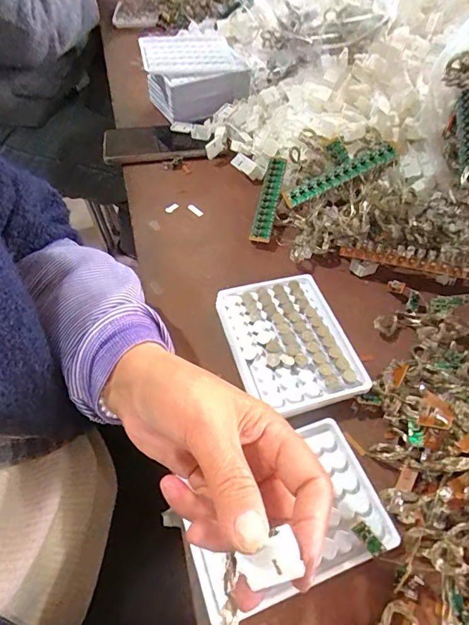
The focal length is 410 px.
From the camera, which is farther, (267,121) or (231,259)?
(267,121)

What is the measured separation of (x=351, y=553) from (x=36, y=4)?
946 mm

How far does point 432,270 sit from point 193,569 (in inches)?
13.27

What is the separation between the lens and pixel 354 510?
28.6 cm

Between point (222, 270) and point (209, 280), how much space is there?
0.018m

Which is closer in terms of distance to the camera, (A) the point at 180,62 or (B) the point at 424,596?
(B) the point at 424,596

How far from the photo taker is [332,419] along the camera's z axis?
0.324 m

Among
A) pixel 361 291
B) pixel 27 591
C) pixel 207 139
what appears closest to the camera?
pixel 27 591

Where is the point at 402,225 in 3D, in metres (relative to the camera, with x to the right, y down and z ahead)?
(0.185, -0.096, 0.456)

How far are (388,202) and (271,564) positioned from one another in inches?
13.93

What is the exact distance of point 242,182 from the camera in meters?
0.544

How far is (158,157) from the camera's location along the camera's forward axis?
575mm

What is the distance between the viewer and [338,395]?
327 mm

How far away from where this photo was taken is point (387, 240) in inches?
17.51

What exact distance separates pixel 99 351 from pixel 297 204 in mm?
285

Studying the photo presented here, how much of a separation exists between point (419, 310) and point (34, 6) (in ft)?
2.719

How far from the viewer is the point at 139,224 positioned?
48.9 centimetres

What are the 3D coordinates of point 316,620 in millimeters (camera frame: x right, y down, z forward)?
(50, 188, 252)

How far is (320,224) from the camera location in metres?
0.441

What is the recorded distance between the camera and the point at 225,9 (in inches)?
35.01

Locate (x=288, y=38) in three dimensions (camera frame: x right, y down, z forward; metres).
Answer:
(0.075, -0.384, 0.579)

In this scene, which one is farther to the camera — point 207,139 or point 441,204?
point 207,139

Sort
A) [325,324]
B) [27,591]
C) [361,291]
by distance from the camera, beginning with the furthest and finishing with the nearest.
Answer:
[361,291]
[325,324]
[27,591]
